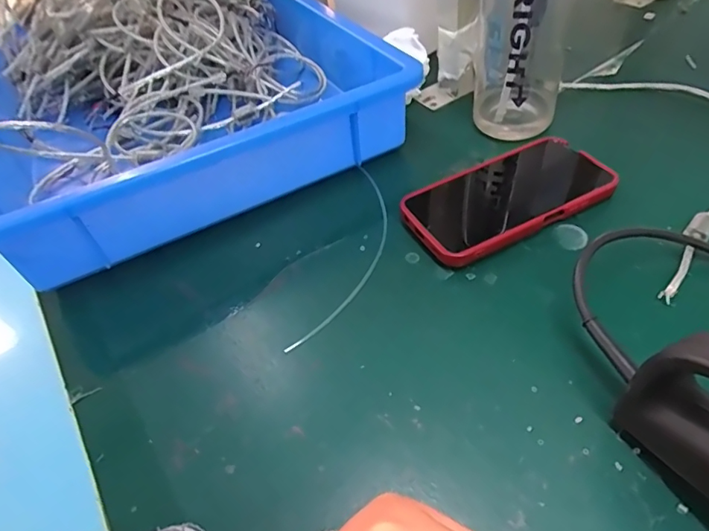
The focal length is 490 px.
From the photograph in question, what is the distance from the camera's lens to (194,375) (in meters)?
0.339

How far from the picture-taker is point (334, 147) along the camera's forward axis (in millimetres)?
423

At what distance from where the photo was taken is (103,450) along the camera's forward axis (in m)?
0.305

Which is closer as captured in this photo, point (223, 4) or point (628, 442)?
point (628, 442)

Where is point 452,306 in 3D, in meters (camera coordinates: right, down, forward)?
(0.070, 0.029, 0.351)

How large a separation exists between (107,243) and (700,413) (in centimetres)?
38.9

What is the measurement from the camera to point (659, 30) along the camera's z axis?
0.553 metres

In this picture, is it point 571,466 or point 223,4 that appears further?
point 223,4

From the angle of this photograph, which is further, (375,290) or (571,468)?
(375,290)

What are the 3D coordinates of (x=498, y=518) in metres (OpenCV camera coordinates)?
(0.076, 0.134, 0.258)

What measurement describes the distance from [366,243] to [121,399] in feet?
0.693

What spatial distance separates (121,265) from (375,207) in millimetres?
215

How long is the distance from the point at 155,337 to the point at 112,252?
0.078 meters

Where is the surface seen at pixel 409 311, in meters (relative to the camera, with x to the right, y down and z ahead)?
(0.039, 0.033, 0.351)

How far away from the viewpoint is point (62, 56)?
57.4 cm

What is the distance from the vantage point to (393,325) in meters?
0.345

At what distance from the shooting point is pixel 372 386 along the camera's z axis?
0.316 metres

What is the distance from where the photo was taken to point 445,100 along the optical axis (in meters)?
0.523

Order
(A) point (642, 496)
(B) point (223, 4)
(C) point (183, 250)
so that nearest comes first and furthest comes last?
(A) point (642, 496) < (C) point (183, 250) < (B) point (223, 4)

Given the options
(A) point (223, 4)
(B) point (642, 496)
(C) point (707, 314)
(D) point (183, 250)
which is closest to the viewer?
(B) point (642, 496)

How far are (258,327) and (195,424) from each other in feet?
0.258

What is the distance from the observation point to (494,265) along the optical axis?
369 millimetres

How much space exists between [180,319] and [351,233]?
0.151m
